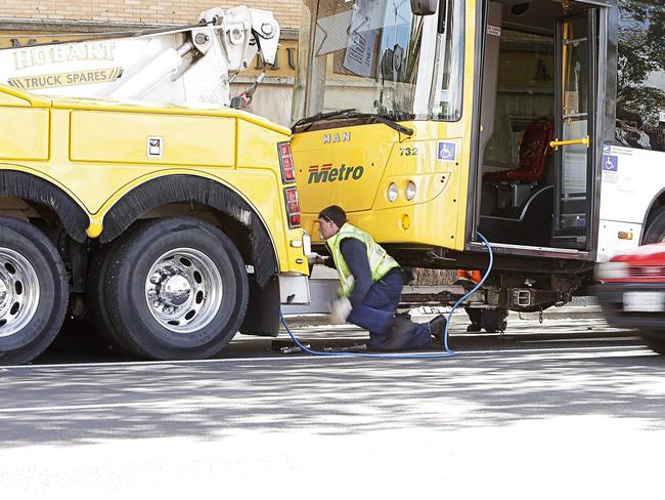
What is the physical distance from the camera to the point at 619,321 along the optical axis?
10.3 m

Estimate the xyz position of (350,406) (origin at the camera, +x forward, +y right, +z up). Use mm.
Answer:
(7449, 93, -810)

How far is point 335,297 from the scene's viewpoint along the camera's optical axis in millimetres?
11266

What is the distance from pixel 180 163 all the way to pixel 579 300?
4544 mm

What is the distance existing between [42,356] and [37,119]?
222 centimetres

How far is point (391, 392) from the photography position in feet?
26.5

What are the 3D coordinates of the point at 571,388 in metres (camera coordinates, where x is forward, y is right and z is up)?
(8.28, 1.38, -0.80)

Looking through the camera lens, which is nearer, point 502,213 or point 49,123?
point 49,123

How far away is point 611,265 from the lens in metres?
10.5

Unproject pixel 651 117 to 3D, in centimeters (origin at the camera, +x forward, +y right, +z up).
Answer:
(1227, 273, 113)

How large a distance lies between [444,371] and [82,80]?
3.61 meters

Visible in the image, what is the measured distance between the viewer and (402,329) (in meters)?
11.2

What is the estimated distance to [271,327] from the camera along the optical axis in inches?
425

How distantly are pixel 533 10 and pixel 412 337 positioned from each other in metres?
3.01

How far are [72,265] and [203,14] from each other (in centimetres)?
267

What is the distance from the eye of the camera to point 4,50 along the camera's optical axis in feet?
34.7

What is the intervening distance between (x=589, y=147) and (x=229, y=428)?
6.01 meters

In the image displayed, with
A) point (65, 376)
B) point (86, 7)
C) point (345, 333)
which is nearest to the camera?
point (65, 376)

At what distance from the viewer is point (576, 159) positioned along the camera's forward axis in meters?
11.9

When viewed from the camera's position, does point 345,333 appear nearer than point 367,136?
No

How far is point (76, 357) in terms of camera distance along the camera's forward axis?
435 inches

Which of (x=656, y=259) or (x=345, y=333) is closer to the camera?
(x=656, y=259)

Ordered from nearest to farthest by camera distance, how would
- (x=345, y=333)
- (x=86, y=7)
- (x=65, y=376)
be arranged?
(x=65, y=376) < (x=345, y=333) < (x=86, y=7)
